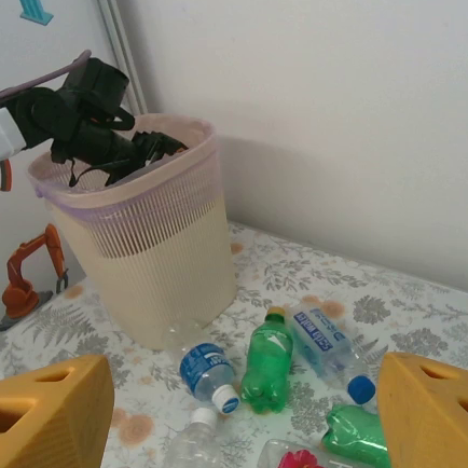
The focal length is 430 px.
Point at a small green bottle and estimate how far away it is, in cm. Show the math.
Location: (269, 360)
Opposite edges: (247, 358), (290, 362)
Size in the image = sqrt((290 - 247)^2 + (362 - 358)^2) = 43 px
Real size: about 5.8 cm
Distance from the camera = focal length * real size / size in the image = 430 * 5.8 / 43 = 58.0 cm
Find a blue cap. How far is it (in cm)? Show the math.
Location: (360, 388)
Opposite edges: (352, 380), (370, 398)
Size in the image = sqrt((370 - 352)^2 + (398 - 380)^2) = 25 px
Real size: about 3.1 cm
Distance from the camera = focal length * real size / size in the image = 430 * 3.1 / 25 = 53.3 cm
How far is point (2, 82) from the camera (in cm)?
75.0
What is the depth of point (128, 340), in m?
0.71
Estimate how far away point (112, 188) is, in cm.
50.1
